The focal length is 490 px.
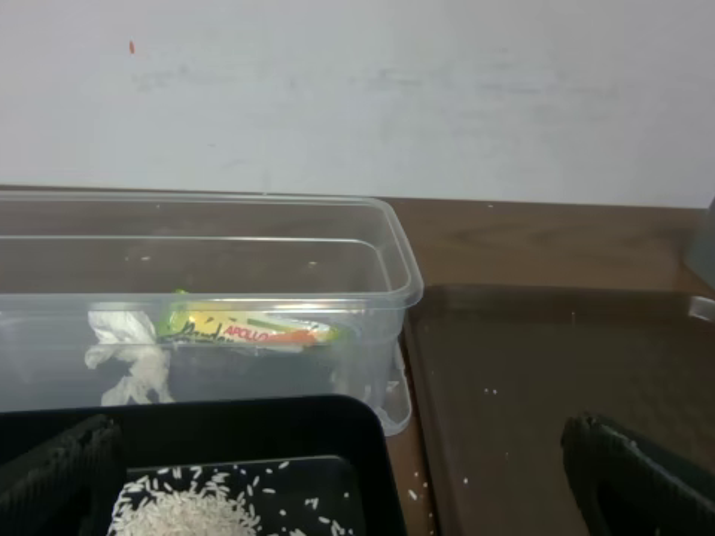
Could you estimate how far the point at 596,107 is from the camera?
0.565 meters

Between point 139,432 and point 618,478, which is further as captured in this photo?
point 139,432

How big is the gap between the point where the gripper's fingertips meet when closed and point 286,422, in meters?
0.190

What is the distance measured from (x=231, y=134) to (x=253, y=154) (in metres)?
0.033

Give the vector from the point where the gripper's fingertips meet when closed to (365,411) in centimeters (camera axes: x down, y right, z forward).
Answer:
(4.5, 0.8, 17.0)

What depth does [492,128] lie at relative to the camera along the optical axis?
0.571 m

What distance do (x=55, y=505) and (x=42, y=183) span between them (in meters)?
0.607

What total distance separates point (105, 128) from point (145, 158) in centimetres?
5.2

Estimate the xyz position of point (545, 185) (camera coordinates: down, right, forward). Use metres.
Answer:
(-0.104, 0.236, 0.614)

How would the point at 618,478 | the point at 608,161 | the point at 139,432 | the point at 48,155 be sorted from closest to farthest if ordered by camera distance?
the point at 618,478
the point at 139,432
the point at 48,155
the point at 608,161

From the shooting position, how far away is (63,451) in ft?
0.251

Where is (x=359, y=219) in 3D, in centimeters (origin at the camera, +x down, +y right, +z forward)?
(-3.5, 0.1, 34.7)

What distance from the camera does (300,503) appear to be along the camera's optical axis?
0.256 metres

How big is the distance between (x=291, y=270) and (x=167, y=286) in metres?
0.097

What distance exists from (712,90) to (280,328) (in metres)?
0.597

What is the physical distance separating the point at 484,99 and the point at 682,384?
0.352 m

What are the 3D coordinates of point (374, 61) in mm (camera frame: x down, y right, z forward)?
(-223, 18, 523)

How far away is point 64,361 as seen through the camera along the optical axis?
0.848 feet

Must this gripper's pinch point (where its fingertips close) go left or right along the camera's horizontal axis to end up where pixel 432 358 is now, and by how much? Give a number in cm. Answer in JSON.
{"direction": "right", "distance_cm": 6.0}

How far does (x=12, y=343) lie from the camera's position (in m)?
0.245

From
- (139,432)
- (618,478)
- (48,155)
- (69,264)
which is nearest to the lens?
(618,478)

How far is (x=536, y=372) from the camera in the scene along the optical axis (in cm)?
35.6

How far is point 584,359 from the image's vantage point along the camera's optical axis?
372 mm

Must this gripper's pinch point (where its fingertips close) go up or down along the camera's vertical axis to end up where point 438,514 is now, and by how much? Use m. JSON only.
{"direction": "down", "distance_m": 0.097}

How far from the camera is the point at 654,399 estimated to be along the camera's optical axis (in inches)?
13.42

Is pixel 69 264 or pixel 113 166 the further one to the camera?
pixel 113 166

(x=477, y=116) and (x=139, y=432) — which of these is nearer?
(x=139, y=432)
